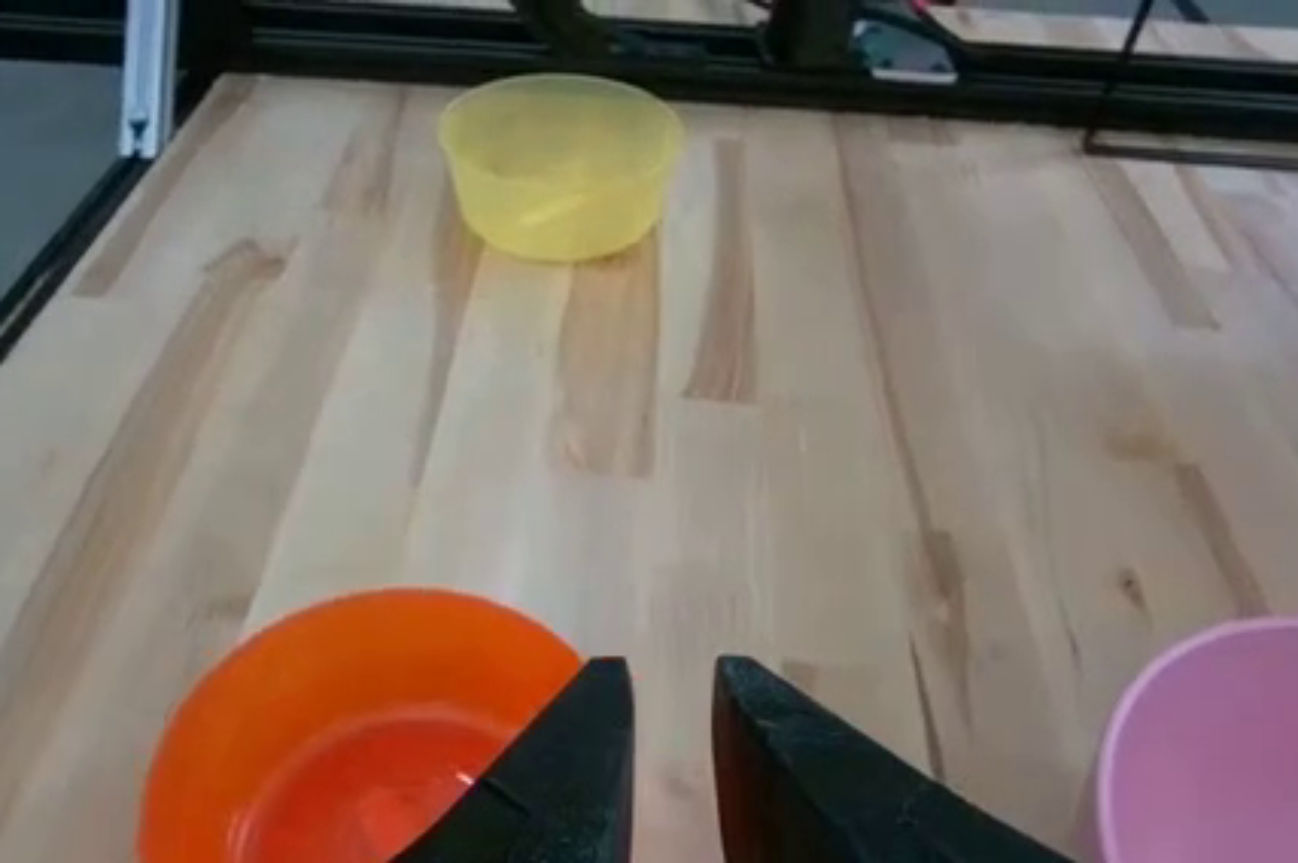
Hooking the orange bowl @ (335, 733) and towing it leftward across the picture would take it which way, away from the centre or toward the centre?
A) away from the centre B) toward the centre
A)
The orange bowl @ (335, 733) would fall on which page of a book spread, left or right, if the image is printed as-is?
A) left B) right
A)
